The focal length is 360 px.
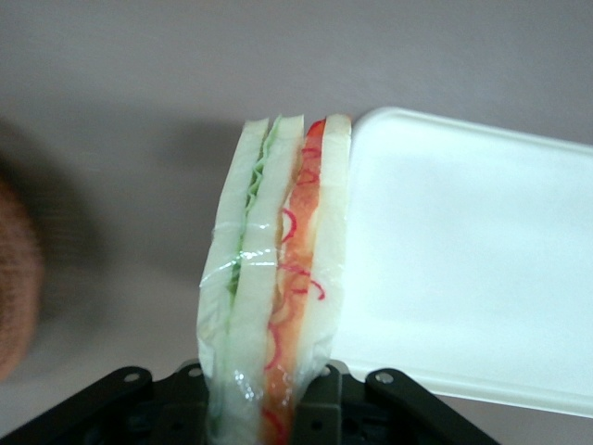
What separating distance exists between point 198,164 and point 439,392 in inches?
13.25

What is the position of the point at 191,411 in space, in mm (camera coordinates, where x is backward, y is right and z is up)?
(-92, -28, -47)

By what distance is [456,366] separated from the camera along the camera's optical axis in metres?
0.372

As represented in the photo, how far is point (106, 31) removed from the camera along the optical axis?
278 millimetres

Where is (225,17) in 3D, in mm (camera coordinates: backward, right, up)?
(-274, -56, 161)

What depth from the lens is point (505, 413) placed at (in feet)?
1.289

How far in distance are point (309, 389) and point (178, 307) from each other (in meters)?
0.280

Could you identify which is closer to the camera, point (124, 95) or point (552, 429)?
point (124, 95)

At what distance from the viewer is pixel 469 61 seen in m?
0.283

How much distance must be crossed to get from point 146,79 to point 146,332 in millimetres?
239

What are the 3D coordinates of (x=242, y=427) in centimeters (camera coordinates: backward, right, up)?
(-8.8, -1.4, -5.0)

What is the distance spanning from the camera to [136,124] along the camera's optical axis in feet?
0.979

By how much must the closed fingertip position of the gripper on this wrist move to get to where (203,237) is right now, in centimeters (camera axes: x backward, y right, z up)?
(-16.6, -7.5, 4.3)

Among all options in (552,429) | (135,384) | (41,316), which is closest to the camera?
(135,384)

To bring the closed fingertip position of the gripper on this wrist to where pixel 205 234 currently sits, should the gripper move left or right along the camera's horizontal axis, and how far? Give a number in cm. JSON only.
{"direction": "left", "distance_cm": 7.4}

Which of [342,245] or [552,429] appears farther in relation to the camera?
[552,429]

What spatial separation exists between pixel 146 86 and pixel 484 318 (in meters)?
0.375

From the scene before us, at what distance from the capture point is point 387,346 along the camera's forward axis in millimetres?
363

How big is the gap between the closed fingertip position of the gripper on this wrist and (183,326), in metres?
0.225

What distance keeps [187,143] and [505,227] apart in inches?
11.51

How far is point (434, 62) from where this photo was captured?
0.929ft

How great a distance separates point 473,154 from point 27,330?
0.407 metres

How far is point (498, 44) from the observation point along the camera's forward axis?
0.279 meters

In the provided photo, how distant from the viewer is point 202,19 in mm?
275

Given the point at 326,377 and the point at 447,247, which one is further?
the point at 447,247

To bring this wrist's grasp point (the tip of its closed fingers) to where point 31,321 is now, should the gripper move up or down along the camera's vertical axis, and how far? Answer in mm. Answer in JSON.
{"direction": "down", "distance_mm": 27}

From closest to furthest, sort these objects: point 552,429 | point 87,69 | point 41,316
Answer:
point 87,69
point 41,316
point 552,429
